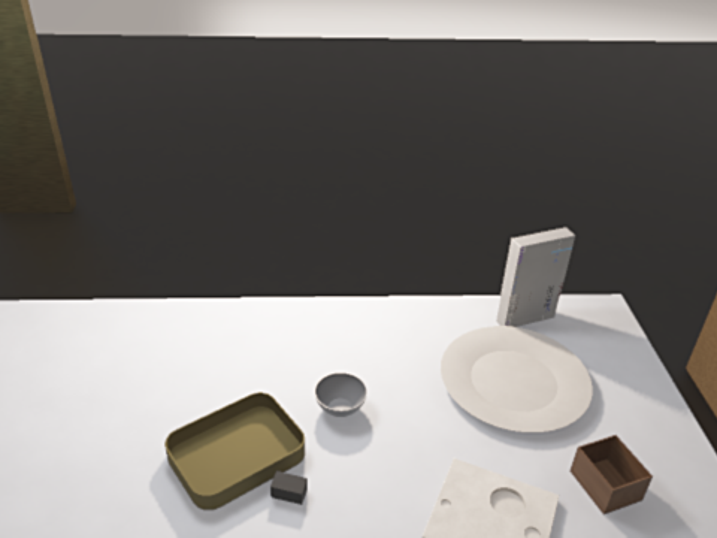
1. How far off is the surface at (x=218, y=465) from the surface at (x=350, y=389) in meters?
~0.230 m.
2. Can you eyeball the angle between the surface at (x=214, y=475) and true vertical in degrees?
~90°.
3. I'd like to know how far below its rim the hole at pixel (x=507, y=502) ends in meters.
~0.008 m.
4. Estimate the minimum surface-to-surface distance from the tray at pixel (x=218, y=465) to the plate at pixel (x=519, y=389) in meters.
~0.240 m.
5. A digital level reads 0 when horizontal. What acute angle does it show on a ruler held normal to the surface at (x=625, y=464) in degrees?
~1°.
